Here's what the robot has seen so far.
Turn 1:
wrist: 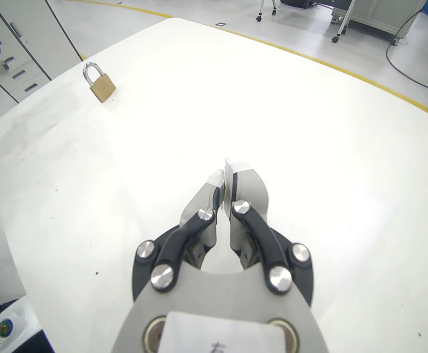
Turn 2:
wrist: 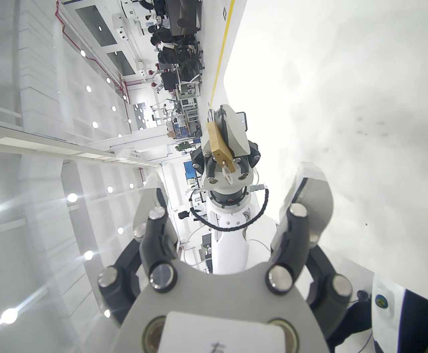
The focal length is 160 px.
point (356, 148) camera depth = 0.218 metres
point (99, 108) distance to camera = 4.452 metres
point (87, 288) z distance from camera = 2.719 metres
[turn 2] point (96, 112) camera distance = 4.271 metres
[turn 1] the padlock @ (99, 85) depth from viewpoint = 0.288 metres
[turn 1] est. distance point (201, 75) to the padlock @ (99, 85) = 0.199 metres
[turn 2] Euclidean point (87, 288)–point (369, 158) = 4.300 metres
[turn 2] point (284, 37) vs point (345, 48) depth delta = 0.098 metres
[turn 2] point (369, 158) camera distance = 0.205 metres
